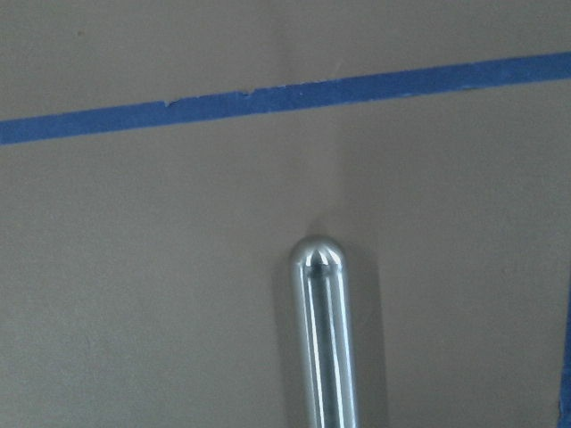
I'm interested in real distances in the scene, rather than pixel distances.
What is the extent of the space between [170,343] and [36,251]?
7.6 centimetres

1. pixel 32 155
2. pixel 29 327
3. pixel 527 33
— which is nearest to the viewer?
pixel 527 33

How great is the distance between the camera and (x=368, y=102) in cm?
16.4

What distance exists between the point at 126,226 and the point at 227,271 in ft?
0.162

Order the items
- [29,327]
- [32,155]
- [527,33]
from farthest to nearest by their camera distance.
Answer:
[29,327] → [32,155] → [527,33]

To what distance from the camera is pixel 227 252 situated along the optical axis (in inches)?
7.31

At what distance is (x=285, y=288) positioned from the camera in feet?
0.620

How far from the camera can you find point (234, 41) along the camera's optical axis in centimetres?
16.0

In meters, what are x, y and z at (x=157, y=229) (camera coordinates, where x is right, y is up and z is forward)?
(-0.057, -0.006, 0.184)

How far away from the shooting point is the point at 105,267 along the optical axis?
0.191m

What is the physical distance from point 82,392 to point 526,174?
234 millimetres

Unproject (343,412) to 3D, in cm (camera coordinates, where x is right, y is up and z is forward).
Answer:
(2.5, -8.7, 18.4)

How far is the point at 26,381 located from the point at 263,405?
12.3 cm

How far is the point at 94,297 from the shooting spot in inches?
7.72

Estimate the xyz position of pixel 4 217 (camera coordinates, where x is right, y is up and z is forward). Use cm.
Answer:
(-12.7, 0.0, 18.7)

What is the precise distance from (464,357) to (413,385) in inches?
1.09

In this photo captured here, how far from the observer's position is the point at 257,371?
0.203m

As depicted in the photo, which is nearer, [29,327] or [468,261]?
[468,261]

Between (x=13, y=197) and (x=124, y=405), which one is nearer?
(x=13, y=197)

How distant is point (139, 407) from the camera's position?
8.41 inches

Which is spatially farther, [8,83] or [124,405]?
[124,405]

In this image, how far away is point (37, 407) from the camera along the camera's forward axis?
0.218 m

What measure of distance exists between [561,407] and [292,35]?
21.2 centimetres
